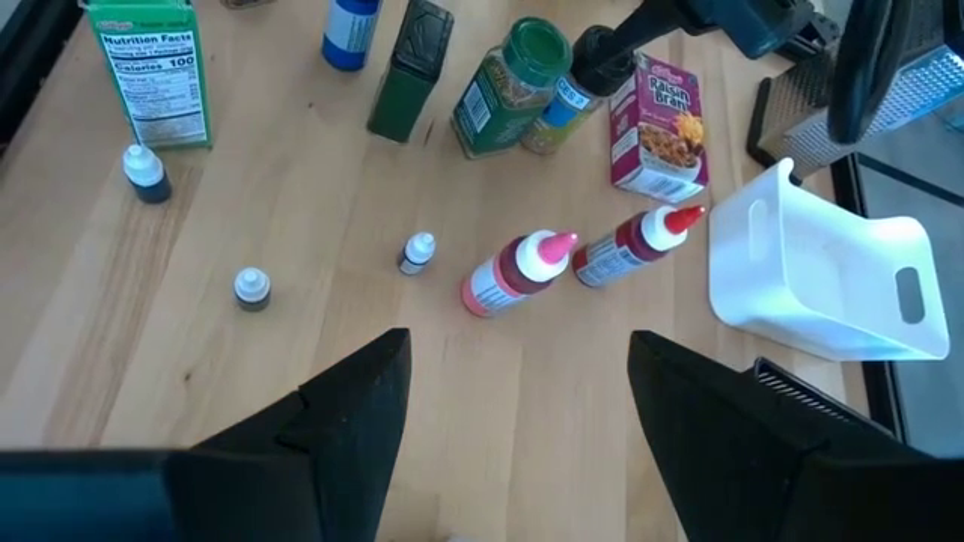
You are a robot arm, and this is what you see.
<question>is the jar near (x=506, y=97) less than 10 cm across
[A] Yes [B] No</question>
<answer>[A] Yes</answer>
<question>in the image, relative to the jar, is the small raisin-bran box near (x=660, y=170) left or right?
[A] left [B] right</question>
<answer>[B] right</answer>
